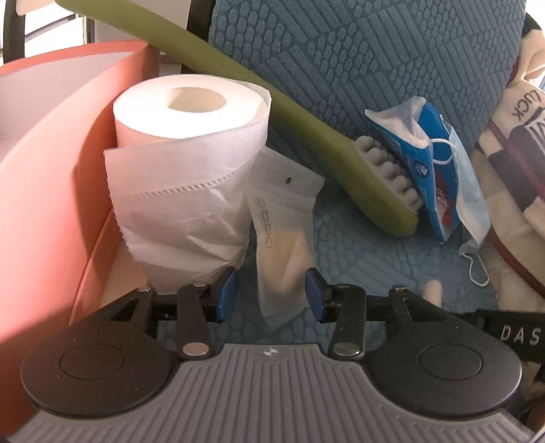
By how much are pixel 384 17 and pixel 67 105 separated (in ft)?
0.83

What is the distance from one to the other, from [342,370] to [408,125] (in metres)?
0.19

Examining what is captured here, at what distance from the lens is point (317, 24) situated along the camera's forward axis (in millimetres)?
178

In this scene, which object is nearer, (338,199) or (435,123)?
(435,123)

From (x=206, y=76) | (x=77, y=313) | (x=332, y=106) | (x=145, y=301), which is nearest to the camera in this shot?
(x=145, y=301)

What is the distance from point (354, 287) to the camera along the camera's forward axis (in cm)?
10.0

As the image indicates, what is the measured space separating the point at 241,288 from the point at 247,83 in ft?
0.46

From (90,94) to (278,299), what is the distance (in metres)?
0.16

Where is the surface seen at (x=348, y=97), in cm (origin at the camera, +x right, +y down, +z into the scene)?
(7.7, -12.0, 23.3)

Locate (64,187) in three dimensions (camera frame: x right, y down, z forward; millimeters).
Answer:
(-98, -14, 91)

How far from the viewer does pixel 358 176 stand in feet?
0.65

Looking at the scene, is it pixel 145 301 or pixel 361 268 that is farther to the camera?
pixel 361 268

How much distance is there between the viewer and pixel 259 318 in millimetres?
160

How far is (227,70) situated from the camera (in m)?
0.17

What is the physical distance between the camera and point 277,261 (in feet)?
0.51

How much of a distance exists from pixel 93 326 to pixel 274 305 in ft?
0.36

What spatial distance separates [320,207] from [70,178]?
20.2cm

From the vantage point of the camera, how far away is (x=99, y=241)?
0.13m

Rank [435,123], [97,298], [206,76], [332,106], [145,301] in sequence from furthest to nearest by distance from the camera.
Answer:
[332,106] → [435,123] → [206,76] → [97,298] → [145,301]

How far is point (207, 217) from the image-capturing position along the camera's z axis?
0.420ft

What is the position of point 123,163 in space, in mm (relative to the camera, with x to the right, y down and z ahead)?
(-65, -23, 97)

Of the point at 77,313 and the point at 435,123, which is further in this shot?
the point at 435,123

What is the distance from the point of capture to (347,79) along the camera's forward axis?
0.22 meters
